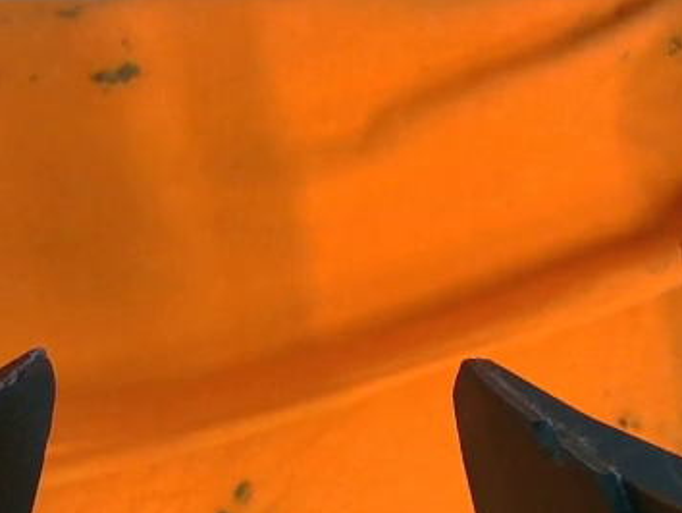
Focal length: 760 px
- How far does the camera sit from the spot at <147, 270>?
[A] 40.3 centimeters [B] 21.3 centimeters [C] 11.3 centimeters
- [B]
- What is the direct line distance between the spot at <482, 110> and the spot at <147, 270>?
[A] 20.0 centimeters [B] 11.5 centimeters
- [B]
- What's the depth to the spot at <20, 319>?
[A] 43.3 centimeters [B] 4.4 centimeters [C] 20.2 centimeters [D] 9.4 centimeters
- [C]
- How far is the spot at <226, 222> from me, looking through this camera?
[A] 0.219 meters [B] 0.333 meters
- [A]
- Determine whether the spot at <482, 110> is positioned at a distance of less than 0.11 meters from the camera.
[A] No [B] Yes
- [A]
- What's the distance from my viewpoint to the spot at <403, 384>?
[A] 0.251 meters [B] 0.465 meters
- [A]
